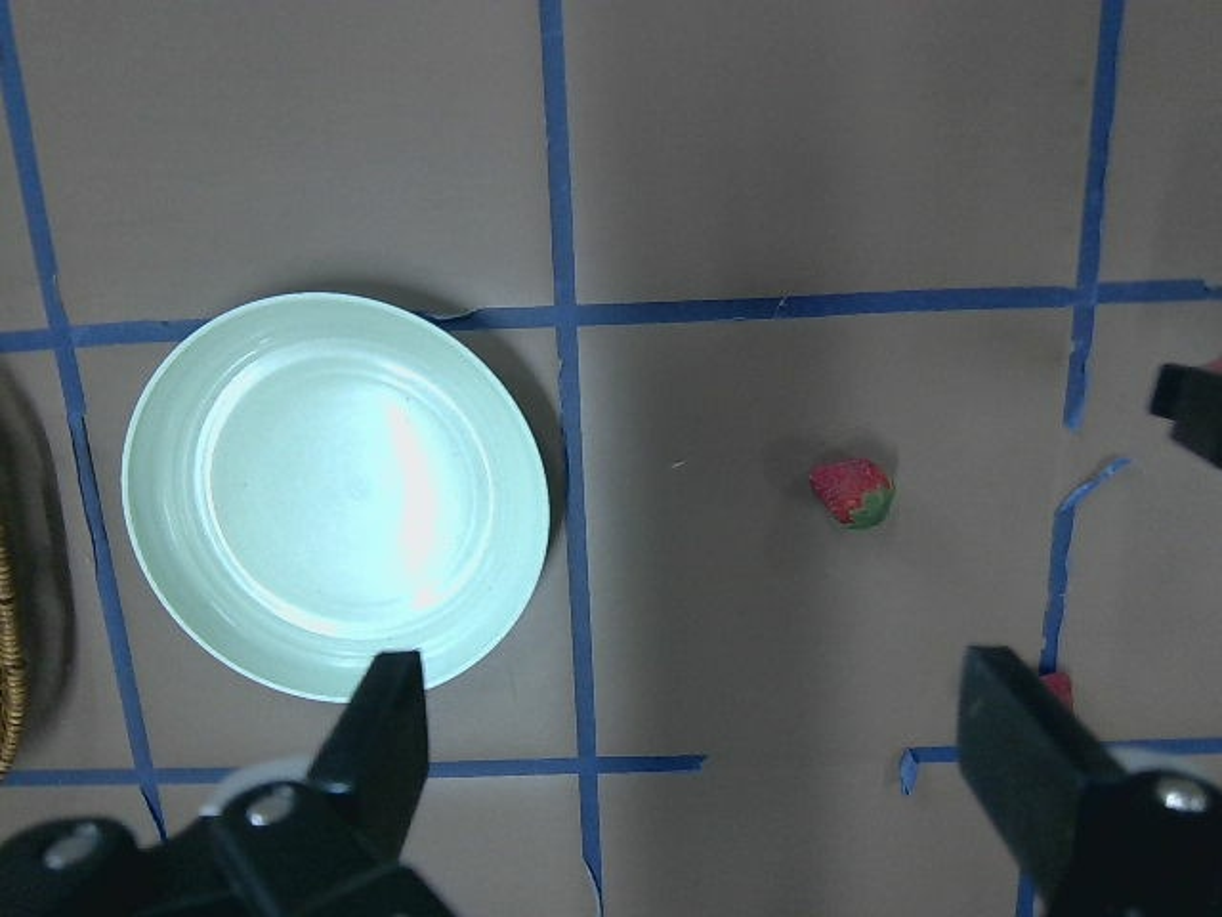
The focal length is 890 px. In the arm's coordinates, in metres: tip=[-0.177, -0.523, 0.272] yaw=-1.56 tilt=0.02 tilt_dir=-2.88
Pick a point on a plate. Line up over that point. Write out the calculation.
Plate: at (337, 488)
Spot straight below the gripper: (659, 407)
Offset right in the image ≈ -0.155 m
Offset up in the image ≈ -0.035 m
Image right, in the arm's axes = (cos(yaw), sin(yaw)) = (cos(-1.56), sin(-1.56)) = (0.011, -1.000)
Image up, in the arm's axes = (-sin(yaw), cos(yaw)) = (1.000, 0.011)
Move = offset right × image right + offset up × image up = -0.155 × (0.011, -1.000) + (-0.035) × (1.000, 0.011) = (-0.037, 0.155) m
Goal = tip + move = (-0.177, -0.523) + (-0.037, 0.155) = (-0.214, -0.368) m
Distance to move = √((-0.037)² + 0.155²) = 0.159 m
Lined up before moving (within 0.02 m)? 0.159 ≥ 0.02, so no
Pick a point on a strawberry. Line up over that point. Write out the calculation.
Strawberry: at (854, 488)
Spot straight below the gripper: (659, 407)
Offset right in the image ≈ 0.087 m
Offset up in the image ≈ -0.034 m
Image right, in the arm's axes = (cos(yaw), sin(yaw)) = (cos(-1.56), sin(-1.56)) = (0.011, -1.000)
Image up, in the arm's axes = (-sin(yaw), cos(yaw)) = (1.000, 0.011)
Move = offset right × image right + offset up × image up = 0.087 × (0.011, -1.000) + (-0.034) × (1.000, 0.011) = (-0.033, -0.087) m
Goal = tip + move = (-0.177, -0.523) + (-0.033, -0.087) = (-0.210, -0.610) m
Distance to move = √((-0.033)² + (-0.087)²) = 0.093 m
Lined up before moving (within 0.02 m)? 0.093 ≥ 0.02, so no
